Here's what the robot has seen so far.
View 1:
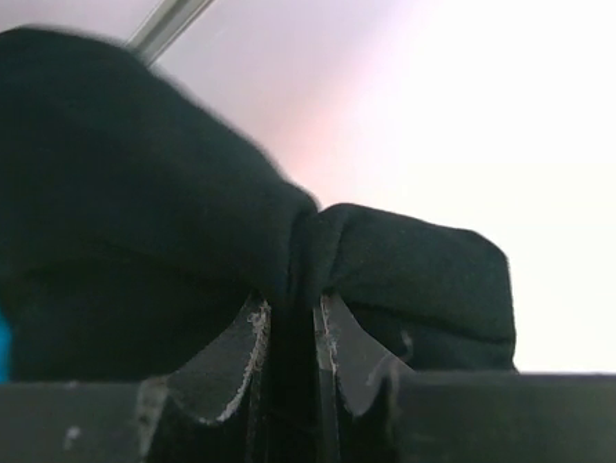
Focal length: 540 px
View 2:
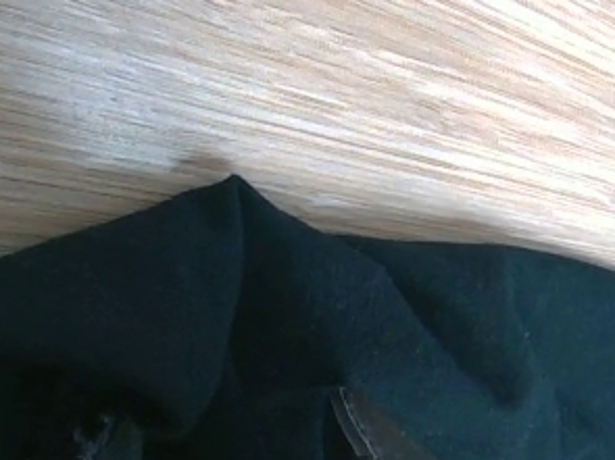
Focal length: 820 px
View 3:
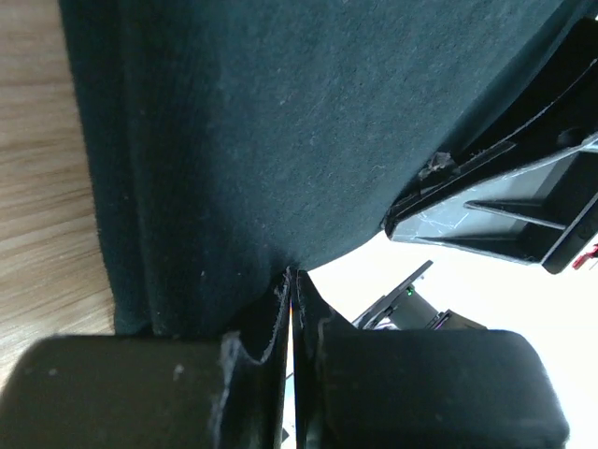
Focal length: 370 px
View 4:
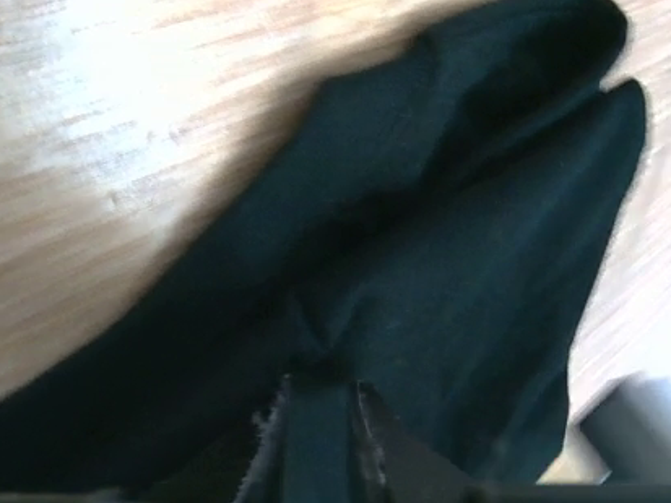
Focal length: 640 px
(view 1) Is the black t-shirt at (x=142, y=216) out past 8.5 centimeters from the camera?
Yes.
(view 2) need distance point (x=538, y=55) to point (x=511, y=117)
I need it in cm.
Somewhere around 1.4 centimeters.
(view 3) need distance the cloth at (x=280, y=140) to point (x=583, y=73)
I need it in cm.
approx 14.7 centimeters
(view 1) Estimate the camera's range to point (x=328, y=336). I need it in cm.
Close to 10.6 centimeters.
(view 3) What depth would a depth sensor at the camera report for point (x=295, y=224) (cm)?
Somewhere near 12.1 centimeters.
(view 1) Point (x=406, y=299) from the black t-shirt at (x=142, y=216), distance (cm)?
My estimate is 8.6 centimeters.
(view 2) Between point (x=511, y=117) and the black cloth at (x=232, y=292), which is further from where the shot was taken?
Point (x=511, y=117) is farther.
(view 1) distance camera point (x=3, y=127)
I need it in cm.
About 18.0 centimeters.
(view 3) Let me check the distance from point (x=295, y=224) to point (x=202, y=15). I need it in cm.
roughly 7.7 centimeters
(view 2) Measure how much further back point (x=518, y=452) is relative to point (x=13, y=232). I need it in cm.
Looks like 10.5 centimeters.
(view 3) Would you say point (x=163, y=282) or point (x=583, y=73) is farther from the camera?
Point (x=583, y=73).
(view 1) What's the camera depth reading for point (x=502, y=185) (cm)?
Around 49.8 centimeters.
